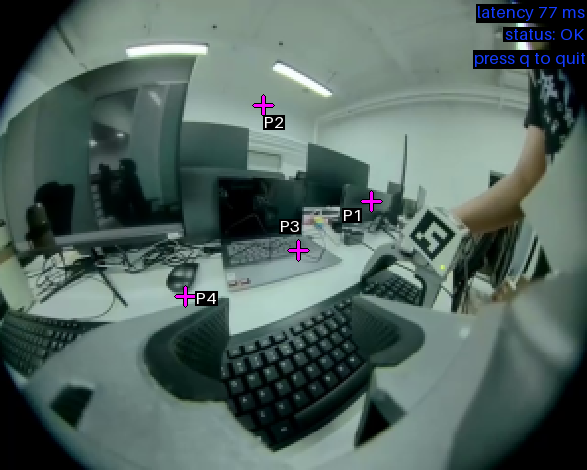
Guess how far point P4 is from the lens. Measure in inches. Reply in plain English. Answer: Looks like 8 inches.
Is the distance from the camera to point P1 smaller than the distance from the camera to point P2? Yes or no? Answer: Yes
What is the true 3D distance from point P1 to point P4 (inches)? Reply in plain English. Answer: 42 inches or so.
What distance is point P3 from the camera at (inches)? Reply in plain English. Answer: I'd estimate 17 inches.
